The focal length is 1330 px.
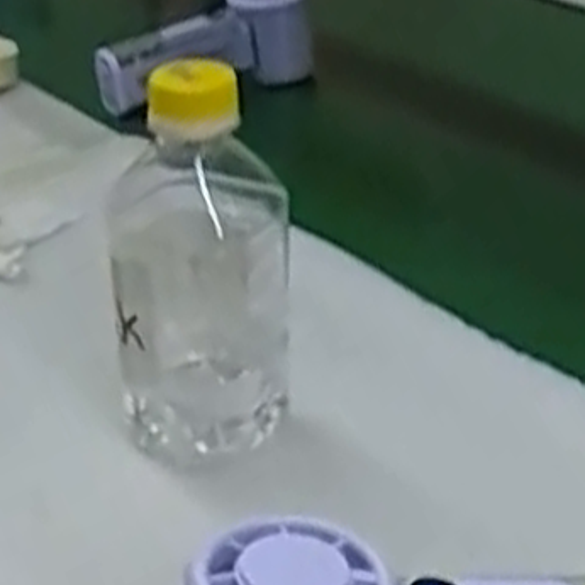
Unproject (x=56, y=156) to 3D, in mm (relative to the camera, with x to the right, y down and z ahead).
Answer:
(-131, -75, 750)

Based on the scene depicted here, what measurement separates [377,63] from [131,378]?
42.1 centimetres

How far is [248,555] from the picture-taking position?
365 millimetres

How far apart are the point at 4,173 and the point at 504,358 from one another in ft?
1.055

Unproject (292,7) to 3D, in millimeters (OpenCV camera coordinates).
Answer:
(-1, -186, 905)

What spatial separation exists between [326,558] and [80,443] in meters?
0.365

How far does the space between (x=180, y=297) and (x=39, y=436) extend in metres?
0.217

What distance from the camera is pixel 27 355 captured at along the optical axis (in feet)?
2.210

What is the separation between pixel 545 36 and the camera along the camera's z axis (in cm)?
136.6

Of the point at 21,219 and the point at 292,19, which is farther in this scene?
the point at 292,19

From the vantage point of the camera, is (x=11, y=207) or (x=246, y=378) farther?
(x=11, y=207)

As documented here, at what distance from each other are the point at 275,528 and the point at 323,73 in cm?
54.9

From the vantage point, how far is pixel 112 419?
2.312ft

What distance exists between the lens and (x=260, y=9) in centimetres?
87.7

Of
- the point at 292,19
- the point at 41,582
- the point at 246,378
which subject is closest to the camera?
the point at 246,378

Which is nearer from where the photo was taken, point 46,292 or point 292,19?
point 46,292

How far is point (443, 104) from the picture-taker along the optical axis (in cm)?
90.7

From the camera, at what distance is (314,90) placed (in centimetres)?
88.9

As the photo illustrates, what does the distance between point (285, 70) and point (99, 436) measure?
12.68 inches

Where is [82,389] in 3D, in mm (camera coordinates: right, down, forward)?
(-110, 50, 691)

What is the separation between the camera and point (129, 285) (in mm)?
474

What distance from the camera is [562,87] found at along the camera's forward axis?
1402 millimetres

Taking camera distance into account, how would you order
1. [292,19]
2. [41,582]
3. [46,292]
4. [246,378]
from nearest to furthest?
[246,378] < [46,292] < [41,582] < [292,19]
